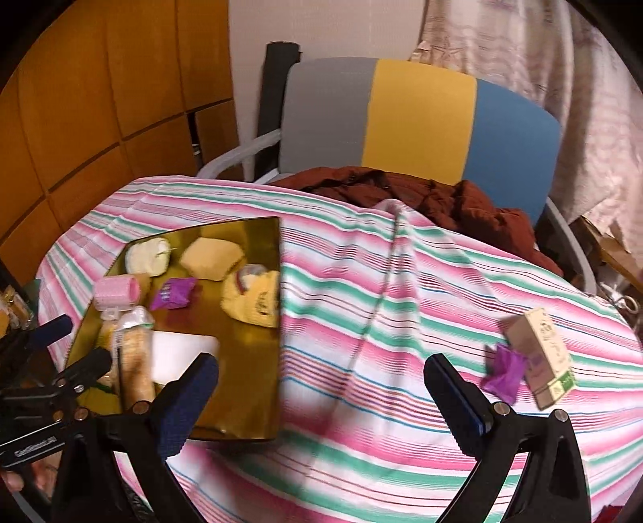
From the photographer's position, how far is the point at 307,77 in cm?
75.2

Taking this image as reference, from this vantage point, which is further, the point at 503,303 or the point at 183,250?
the point at 183,250

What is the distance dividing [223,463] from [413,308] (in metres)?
0.257

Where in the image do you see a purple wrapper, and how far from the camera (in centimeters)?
(504, 372), 20.5 centimeters

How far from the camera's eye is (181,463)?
0.524ft

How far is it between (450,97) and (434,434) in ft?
3.105

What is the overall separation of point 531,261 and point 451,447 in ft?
1.269

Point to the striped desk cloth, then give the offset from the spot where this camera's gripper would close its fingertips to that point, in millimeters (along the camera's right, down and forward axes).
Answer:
(361, 282), offset (51, -36, 182)

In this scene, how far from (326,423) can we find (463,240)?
14.50 inches

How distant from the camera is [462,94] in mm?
566

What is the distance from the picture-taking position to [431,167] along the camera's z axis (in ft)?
2.481

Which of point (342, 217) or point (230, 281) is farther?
point (342, 217)

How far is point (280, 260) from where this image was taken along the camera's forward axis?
0.264 m

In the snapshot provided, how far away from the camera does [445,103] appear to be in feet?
1.994

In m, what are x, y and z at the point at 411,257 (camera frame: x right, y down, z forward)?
(0.126, -0.033, 0.324)

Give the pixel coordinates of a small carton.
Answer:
(540, 358)

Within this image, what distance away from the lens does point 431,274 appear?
328 millimetres

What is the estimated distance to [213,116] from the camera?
3.419 ft

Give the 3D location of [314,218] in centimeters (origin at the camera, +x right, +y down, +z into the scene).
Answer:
(-1.0, -10.8, 41.4)
